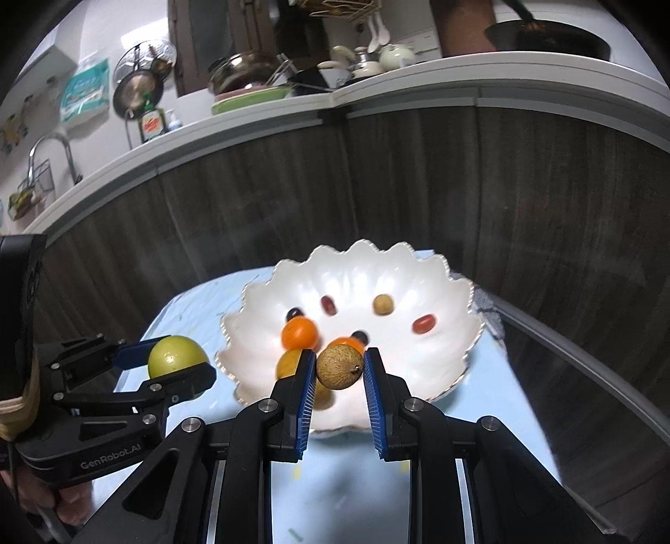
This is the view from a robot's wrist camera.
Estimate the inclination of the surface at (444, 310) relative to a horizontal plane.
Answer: 54 deg
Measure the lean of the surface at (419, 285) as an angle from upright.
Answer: 40 deg
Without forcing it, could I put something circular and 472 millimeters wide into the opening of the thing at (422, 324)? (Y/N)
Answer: N
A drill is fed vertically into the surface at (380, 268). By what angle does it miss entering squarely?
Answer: 50 deg
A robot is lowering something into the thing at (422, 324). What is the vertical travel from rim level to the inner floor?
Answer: 60 millimeters
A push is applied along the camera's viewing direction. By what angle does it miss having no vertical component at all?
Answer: 32 deg
